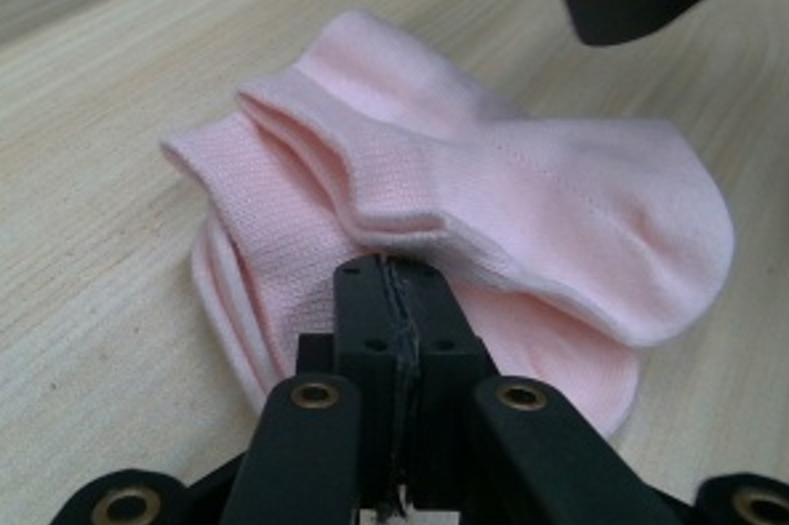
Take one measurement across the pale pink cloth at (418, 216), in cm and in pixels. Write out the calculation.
True span ≈ 9.1 cm
Endpoints: (213, 201), (731, 241)
Apparent span = √((731 − 213)² + (241 − 201)²) = 520 px
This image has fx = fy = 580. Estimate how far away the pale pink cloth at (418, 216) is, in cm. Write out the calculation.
Distance = focal length × true span / apparent span = 580 × 9.1 / 520 = 10.2 cm
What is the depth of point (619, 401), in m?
0.107
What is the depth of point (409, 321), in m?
0.081
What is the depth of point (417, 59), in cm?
13.2
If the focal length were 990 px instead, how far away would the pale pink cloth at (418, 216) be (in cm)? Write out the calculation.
Distance = focal length × true span / apparent span = 990 × 9.1 / 520 = 17.3 cm
